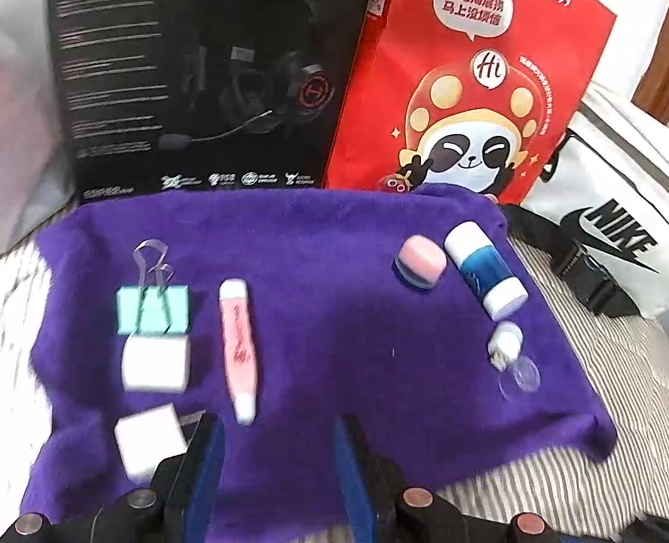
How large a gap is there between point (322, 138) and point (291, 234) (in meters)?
0.084

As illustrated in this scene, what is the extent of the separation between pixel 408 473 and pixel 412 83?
26.0cm

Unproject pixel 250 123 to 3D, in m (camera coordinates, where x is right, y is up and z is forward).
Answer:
(-0.058, 0.110, 0.264)

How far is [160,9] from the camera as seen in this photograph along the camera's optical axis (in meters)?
0.178

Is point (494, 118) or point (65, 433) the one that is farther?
point (494, 118)

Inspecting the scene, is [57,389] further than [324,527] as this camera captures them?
No

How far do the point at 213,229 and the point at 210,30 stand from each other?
0.138m

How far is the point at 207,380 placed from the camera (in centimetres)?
19.5

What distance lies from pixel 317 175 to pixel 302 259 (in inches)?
3.48

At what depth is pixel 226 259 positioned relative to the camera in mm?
255

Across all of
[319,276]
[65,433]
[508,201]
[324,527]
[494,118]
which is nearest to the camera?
[65,433]

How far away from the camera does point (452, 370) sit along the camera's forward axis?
243mm

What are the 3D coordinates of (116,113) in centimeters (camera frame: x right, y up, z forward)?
(-14.3, 11.5, 21.9)

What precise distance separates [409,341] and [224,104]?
206mm

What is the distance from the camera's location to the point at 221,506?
15.2 centimetres

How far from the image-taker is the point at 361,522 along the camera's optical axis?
2.92 inches

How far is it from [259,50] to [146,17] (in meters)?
0.078

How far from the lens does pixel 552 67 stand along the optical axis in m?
0.267

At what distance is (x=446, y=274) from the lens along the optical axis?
30.3 cm

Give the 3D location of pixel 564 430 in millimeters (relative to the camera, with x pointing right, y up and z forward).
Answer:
(149, -91, 196)

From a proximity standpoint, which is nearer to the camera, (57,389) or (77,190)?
(57,389)

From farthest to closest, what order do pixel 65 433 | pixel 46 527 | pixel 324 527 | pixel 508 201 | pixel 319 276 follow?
1. pixel 508 201
2. pixel 319 276
3. pixel 324 527
4. pixel 65 433
5. pixel 46 527

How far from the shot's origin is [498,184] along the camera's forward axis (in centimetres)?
36.3
